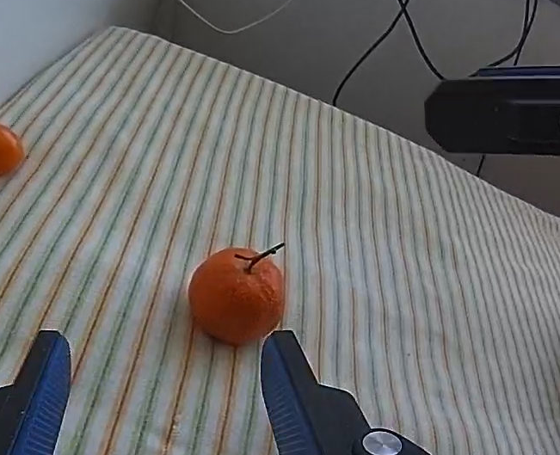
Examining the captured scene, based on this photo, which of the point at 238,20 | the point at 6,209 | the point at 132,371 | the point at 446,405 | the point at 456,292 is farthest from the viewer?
the point at 238,20

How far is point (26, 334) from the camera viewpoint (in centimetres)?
16.9

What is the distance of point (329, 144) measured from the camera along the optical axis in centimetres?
35.3

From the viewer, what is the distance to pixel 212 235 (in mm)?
248

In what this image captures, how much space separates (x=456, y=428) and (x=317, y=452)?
0.534ft

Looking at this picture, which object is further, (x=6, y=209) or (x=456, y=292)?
(x=456, y=292)

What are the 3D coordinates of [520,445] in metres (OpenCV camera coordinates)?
(0.122, 0.104, 0.224)

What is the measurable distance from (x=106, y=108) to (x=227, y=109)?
3.28 inches

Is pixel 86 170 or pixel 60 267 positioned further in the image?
pixel 86 170

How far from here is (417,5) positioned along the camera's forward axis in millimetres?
513

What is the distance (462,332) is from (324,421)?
0.664ft

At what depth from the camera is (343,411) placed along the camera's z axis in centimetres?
9.4

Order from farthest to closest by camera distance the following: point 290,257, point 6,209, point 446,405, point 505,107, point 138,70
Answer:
point 138,70
point 290,257
point 446,405
point 6,209
point 505,107

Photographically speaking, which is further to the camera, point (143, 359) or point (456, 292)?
point (456, 292)

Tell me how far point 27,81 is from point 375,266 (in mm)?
226

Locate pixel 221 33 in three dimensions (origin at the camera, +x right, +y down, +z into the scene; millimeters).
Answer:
(-59, -213, 552)

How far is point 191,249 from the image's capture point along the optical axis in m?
0.236

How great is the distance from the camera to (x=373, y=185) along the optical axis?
0.337 m

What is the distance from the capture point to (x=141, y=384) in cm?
17.4

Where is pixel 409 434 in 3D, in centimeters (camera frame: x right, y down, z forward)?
(5.7, 8.5, 20.4)

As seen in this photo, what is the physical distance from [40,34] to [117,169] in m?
0.102

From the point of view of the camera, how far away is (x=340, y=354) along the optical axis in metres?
0.227

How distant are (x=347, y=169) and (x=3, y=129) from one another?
0.689 feet
